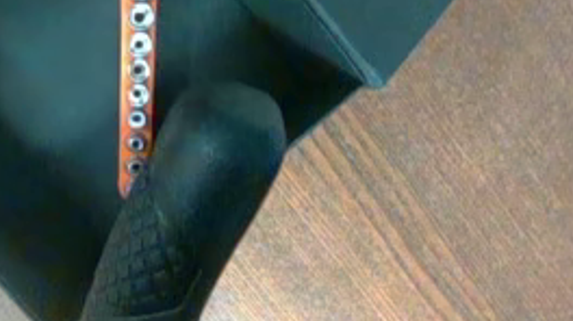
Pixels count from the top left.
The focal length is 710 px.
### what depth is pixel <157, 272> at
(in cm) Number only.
7.4

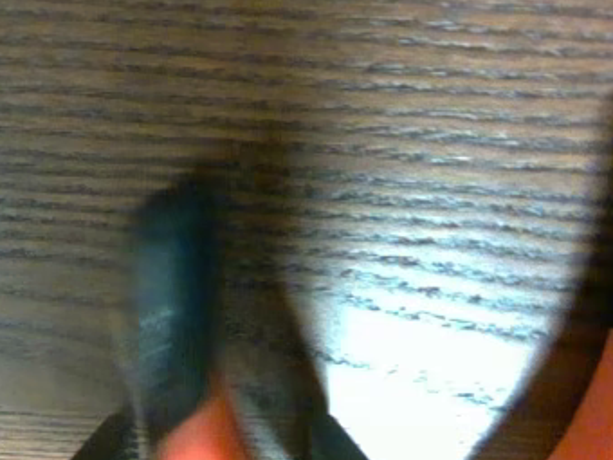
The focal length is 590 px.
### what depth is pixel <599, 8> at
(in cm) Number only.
8.0

